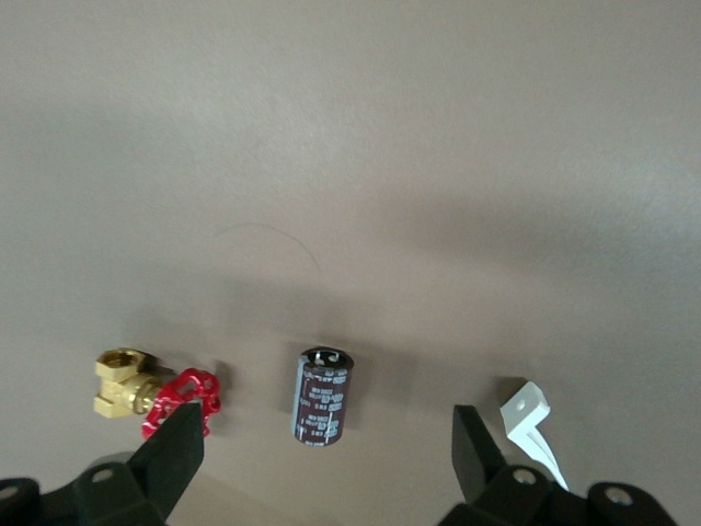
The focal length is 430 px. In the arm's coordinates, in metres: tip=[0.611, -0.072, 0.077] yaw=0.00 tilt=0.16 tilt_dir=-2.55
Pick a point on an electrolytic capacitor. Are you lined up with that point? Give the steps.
Electrolytic capacitor: at (320, 398)
Going straight down, the gripper lands at: (351, 359)
Offset right in the picture ≈ -0.014 m
Offset up in the picture ≈ -0.016 m
Picture right, in the arm's axes = (cos(yaw), sin(yaw)) = (cos(0.00), sin(0.00)) = (1.000, 0.000)
Picture up, in the arm's axes = (-sin(yaw), cos(yaw)) = (0.000, 1.000)
Move = offset right * picture right + offset up * picture up = -0.014 * (1.000, 0.000) + (-0.016) * (0.000, 1.000) = (-0.014, -0.016) m
Target = tip + move = (0.611, -0.072) + (-0.014, -0.016) = (0.597, -0.088) m
Length of the move = sqrt((-0.014)^2 + (-0.016)^2) = 0.021 m
Lined up (within 0.02 m)? 0.021 >= 0.02, so no
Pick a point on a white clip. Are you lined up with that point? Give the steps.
White clip: at (526, 409)
Going straight down, the gripper lands at: (351, 359)
Offset right in the picture ≈ 0.091 m
Offset up in the picture ≈ -0.021 m
Picture right, in the arm's axes = (cos(yaw), sin(yaw)) = (cos(0.00), sin(0.00)) = (1.000, 0.000)
Picture up, in the arm's axes = (-sin(yaw), cos(yaw)) = (0.000, 1.000)
Move = offset right * picture right + offset up * picture up = 0.091 * (1.000, 0.000) + (-0.021) * (0.000, 1.000) = (0.091, -0.021) m
Target = tip + move = (0.611, -0.072) + (0.091, -0.021) = (0.702, -0.093) m
Length of the move = sqrt(0.091^2 + (-0.021)^2) = 0.093 m
Lined up (within 0.02 m)? 0.093 >= 0.02, so no
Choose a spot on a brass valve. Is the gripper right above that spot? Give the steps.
Brass valve: at (124, 384)
Going straight down, the gripper lands at: (351, 359)
Offset right in the picture ≈ -0.132 m
Offset up in the picture ≈ -0.017 m
Picture right, in the arm's axes = (cos(yaw), sin(yaw)) = (cos(0.00), sin(0.00)) = (1.000, 0.000)
Picture up, in the arm's axes = (-sin(yaw), cos(yaw)) = (0.000, 1.000)
Move = offset right * picture right + offset up * picture up = -0.132 * (1.000, 0.000) + (-0.017) * (0.000, 1.000) = (-0.132, -0.017) m
Target = tip + move = (0.611, -0.072) + (-0.132, -0.017) = (0.479, -0.089) m
Length of the move = sqrt((-0.132)^2 + (-0.017)^2) = 0.133 m
Lined up (within 0.02 m)? 0.133 >= 0.02, so no
